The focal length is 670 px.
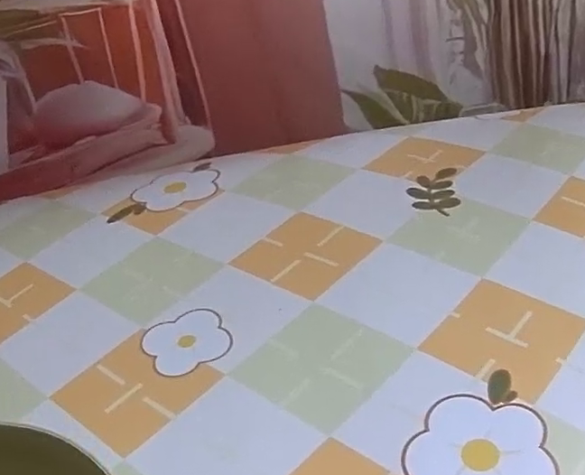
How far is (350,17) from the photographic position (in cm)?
53.6

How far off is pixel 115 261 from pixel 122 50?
227mm

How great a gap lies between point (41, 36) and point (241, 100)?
0.560ft

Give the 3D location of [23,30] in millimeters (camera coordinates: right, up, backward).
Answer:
(-197, 169, -479)

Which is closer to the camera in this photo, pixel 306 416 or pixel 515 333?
pixel 306 416

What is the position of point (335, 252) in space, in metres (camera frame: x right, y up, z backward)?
(0.022, -0.007, -0.340)

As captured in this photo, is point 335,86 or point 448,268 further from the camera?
point 335,86

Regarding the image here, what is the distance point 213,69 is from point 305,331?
0.312m

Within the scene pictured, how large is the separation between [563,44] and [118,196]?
0.423m

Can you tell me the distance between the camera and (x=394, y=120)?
0.585 metres

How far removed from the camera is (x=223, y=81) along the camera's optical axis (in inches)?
21.62

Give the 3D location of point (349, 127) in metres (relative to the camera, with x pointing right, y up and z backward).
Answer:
(0.052, 0.096, -0.585)

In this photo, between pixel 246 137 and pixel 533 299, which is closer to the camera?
pixel 533 299

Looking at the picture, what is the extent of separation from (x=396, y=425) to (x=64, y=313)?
18.1 cm

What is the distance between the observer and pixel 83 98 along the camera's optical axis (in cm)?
52.8

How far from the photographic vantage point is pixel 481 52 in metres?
0.569

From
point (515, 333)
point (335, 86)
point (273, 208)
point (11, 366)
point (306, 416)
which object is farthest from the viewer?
point (335, 86)

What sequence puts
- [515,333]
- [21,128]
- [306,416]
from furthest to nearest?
[21,128] > [515,333] > [306,416]

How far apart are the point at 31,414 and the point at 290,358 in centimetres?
11.7

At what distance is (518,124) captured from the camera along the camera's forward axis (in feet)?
1.422

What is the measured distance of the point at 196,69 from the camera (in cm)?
53.9

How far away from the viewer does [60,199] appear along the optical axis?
440 mm

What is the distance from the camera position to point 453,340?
0.913 feet
